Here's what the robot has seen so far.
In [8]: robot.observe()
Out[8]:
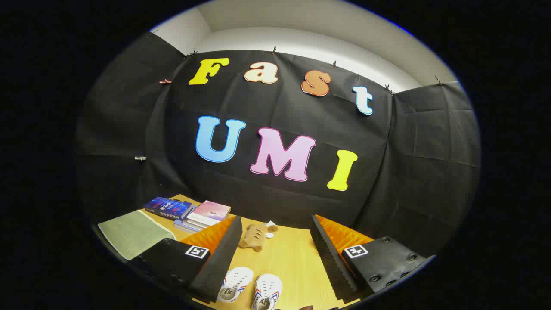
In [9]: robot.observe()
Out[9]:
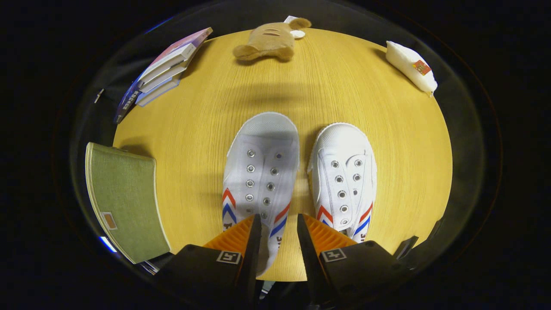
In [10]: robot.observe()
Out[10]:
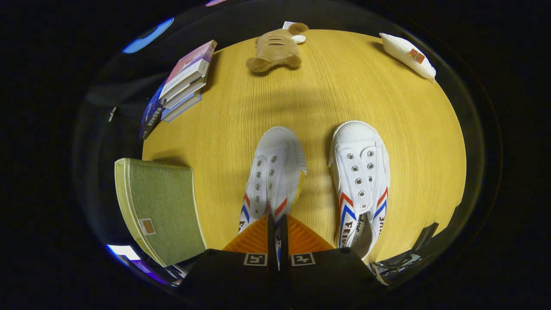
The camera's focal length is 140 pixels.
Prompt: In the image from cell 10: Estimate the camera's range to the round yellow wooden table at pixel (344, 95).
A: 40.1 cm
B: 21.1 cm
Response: B

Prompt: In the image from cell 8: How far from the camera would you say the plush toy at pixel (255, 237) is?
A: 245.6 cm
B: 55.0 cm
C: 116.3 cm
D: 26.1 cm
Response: B

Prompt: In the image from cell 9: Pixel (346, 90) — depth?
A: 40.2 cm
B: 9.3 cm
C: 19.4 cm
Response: C

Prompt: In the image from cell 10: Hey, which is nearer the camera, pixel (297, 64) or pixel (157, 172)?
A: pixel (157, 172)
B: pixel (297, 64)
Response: A

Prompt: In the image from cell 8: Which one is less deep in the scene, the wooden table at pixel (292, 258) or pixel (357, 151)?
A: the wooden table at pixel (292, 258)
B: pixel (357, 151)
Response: A

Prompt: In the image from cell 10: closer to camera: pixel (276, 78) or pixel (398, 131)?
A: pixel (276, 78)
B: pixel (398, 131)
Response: B

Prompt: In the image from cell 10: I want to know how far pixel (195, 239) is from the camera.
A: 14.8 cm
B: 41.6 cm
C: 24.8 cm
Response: C

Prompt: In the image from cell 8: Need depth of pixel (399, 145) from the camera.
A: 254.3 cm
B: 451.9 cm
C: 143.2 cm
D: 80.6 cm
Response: D

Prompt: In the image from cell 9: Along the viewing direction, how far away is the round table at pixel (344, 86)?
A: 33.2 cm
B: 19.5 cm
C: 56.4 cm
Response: B

